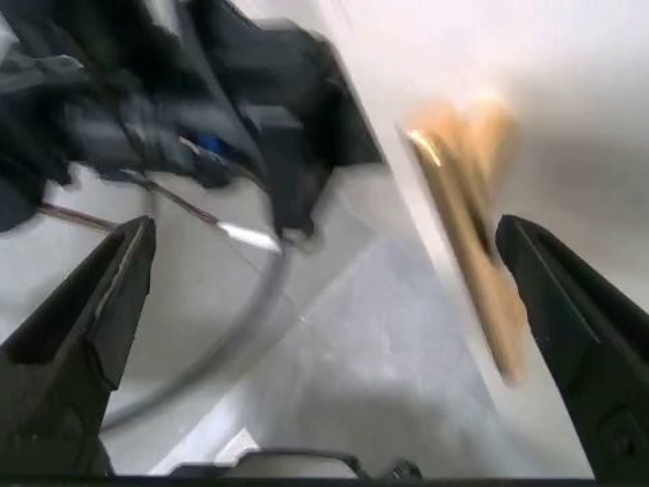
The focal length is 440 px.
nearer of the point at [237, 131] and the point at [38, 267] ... the point at [237, 131]
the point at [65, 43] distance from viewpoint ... 17.1 centimetres
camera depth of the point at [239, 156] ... 18.9 centimetres
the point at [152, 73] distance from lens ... 18.5 centimetres
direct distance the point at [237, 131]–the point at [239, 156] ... 1.3 centimetres
